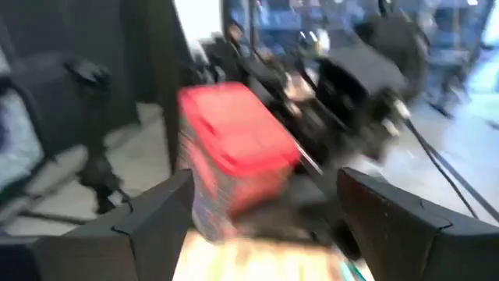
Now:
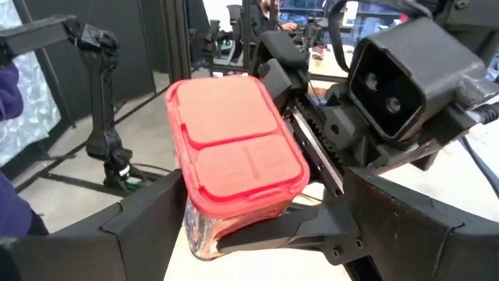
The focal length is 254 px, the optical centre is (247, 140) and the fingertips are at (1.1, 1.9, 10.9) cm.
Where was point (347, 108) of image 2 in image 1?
[316, 110]
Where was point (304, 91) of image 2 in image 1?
[282, 104]
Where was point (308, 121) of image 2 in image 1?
[287, 126]
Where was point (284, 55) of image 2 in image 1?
[263, 76]
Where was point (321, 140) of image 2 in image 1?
[299, 140]
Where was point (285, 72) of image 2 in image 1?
[265, 91]
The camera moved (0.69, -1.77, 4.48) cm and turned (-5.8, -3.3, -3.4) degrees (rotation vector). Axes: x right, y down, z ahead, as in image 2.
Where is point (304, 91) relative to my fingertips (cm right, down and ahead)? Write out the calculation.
Same point in image 1: (282, 104)
Lens distortion: small, but there's too little parallax to triangulate reliably
Depth by eye ~ 16.9 cm
Right of the camera = (x - centre x) * depth / focal length = (304 - 247) * 16.9 / 254 = 3.8 cm
Down from the camera = (y - centre y) * depth / focal length = (91 - 140) * 16.9 / 254 = -3.3 cm
From the fingertips = (right, down, depth) - fingertips = (3.8, -3.3, 16.9) - (1.1, 1.9, 10.9) = (2.7, -5.2, 6.0) cm
Between the fingers? no
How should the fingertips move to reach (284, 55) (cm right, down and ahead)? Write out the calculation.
Same point in image 1: (263, 76)
Lens distortion: small
With the camera's turn undone = (263, 76) rotated by (5.8, 3.3, 3.4) degrees = (283, 49)
Parallax in y = 49 - 55 = -6 px, too small to triangulate
Depth by eye ~ 16.7 cm
Right of the camera = (x - centre x) * depth / focal length = (284 - 247) * 16.7 / 254 = 2.4 cm
Down from the camera = (y - centre y) * depth / focal length = (55 - 140) * 16.7 / 254 = -5.6 cm
From the fingertips = (right, down, depth) - fingertips = (2.4, -5.6, 16.7) - (1.1, 1.9, 10.9) = (1.3, -7.5, 5.8) cm
Between the fingers? no
